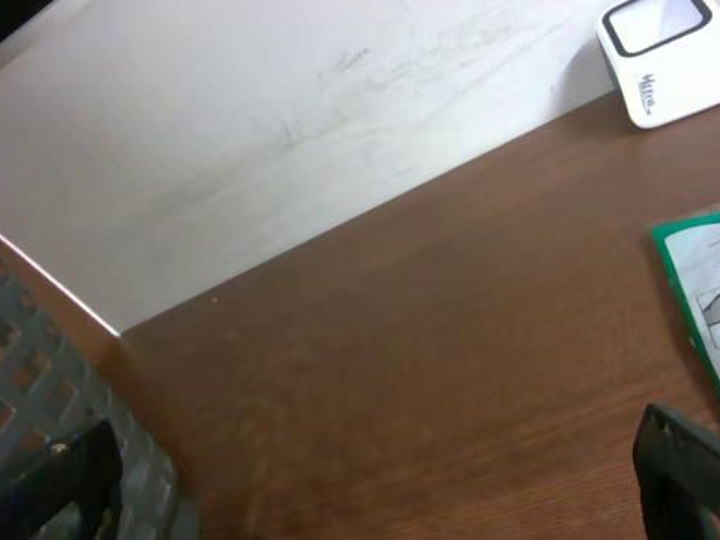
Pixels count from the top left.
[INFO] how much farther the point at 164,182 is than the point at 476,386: 12.2 in.
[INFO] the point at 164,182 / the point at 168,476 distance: 15.7 in.
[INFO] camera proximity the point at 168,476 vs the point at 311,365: The point at 168,476.
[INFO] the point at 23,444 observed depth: 10.1 in.
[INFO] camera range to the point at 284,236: 25.9 in.
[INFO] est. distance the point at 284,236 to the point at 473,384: 15.8 in.
